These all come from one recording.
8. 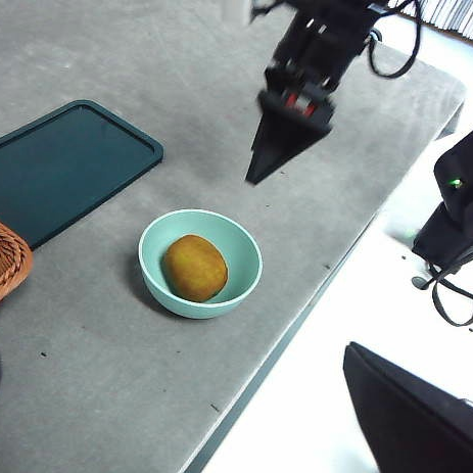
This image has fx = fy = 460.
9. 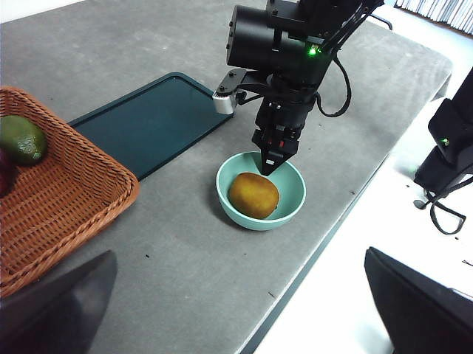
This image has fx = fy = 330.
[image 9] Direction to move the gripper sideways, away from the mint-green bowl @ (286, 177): left.
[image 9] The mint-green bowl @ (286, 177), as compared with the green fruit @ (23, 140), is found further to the right in the image.
